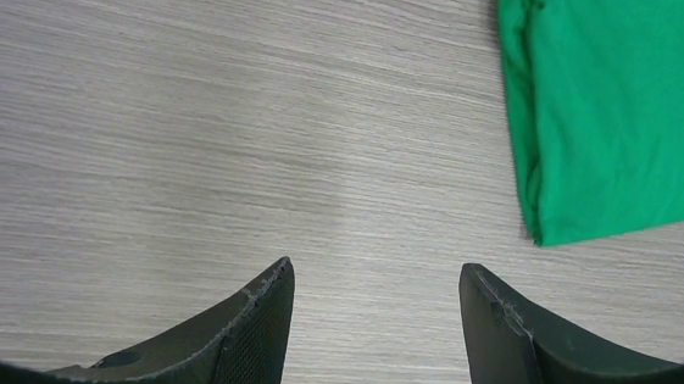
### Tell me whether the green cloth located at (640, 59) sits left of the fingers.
No

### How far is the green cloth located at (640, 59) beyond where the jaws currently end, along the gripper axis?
230mm forward.

